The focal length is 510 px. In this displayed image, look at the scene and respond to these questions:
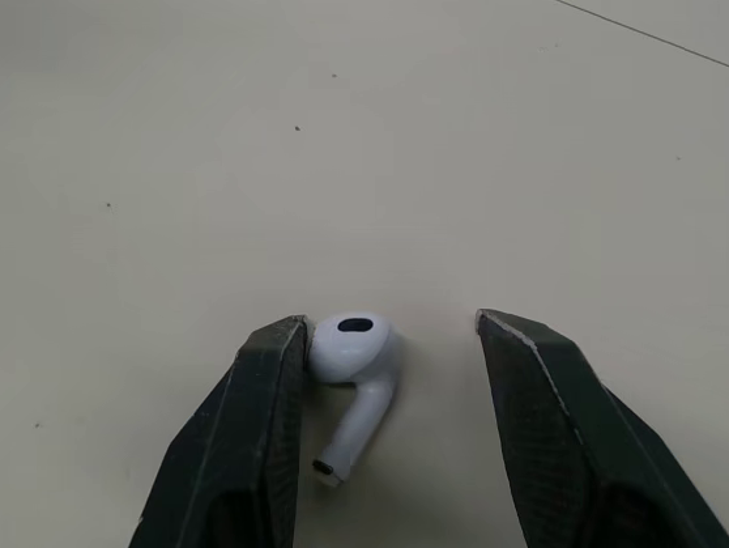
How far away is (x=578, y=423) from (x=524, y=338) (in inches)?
0.74

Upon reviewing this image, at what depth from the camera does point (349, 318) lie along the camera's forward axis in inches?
4.01

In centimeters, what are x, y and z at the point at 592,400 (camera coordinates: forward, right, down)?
(6.7, 3.0, 1.6)

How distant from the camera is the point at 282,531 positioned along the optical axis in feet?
0.23

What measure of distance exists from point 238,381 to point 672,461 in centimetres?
5.7

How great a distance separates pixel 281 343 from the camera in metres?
0.08

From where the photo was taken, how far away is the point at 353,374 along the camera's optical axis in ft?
0.32

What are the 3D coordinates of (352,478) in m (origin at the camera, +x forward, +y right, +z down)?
(0.089, -0.002, 0.036)

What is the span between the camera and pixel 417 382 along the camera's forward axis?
97 mm

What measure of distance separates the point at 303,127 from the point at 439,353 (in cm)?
7.1

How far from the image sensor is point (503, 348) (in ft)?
0.29

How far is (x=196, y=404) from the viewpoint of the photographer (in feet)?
0.29

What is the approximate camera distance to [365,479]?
0.293ft

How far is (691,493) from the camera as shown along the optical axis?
61 millimetres

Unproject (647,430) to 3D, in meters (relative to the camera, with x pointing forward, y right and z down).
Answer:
(0.065, 0.036, 0.020)

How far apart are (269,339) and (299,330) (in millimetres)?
11

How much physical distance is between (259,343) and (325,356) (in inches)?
0.83
